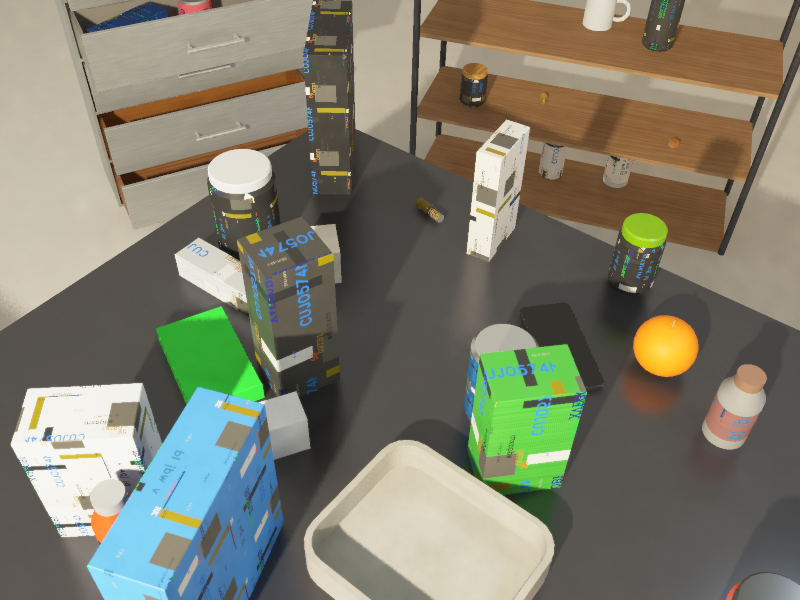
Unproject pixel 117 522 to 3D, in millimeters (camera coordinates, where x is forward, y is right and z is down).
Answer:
(626, -215, 170)

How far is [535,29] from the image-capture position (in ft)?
6.52

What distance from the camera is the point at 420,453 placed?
0.87 m

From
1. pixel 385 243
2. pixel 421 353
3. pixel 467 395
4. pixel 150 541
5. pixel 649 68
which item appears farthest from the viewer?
pixel 649 68

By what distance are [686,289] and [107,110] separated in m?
1.49

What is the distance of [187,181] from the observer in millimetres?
2108

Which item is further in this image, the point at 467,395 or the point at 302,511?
the point at 467,395

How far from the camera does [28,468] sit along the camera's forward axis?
2.447 feet

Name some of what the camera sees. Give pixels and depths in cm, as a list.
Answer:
- bottle (735, 408): 87.7 cm

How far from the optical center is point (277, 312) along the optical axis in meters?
0.85

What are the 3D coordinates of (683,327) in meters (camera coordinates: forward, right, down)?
(0.964, 0.333, 0.032)

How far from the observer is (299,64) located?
2.16m

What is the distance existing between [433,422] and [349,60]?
1.732 ft

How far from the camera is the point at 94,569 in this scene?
60.1cm

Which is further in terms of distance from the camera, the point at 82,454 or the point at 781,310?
the point at 781,310

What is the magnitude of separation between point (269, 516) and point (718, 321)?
2.067ft

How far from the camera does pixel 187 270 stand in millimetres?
1085

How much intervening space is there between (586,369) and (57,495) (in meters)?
0.60
